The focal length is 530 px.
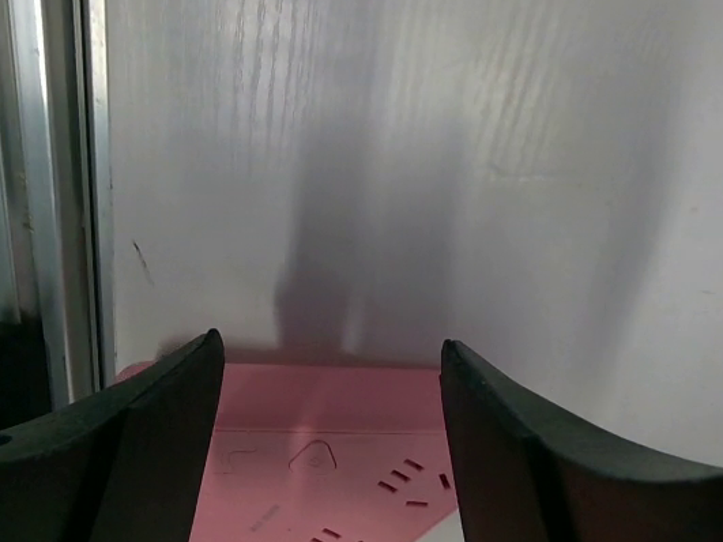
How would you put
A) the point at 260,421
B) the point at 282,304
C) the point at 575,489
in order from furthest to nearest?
the point at 282,304
the point at 260,421
the point at 575,489

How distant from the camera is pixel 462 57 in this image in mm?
160

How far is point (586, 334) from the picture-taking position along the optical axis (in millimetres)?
188

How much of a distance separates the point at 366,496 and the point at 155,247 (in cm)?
11.1

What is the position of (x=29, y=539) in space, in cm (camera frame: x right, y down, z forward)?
(-3.9, 3.2, 6.0)

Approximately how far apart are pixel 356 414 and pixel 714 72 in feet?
0.48

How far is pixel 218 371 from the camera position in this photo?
0.471 feet

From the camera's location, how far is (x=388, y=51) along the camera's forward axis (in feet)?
0.53

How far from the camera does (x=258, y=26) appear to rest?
0.524 ft

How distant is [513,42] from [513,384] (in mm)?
104

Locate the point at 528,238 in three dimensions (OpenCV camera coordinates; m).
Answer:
(0.055, -0.010, 0.178)

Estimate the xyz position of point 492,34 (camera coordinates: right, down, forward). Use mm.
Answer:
(38, -69, 157)

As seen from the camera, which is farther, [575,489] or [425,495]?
[425,495]

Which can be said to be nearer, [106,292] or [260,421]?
[260,421]

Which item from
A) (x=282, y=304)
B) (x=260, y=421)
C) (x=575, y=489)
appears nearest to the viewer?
(x=575, y=489)

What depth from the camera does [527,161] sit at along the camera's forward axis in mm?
169

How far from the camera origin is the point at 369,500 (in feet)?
0.57

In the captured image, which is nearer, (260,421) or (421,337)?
(260,421)

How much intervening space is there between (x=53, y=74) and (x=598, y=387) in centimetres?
21.4

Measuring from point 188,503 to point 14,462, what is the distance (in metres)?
0.07

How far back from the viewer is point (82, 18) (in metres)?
0.16

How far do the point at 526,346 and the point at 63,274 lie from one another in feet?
0.55

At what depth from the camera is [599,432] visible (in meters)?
0.09
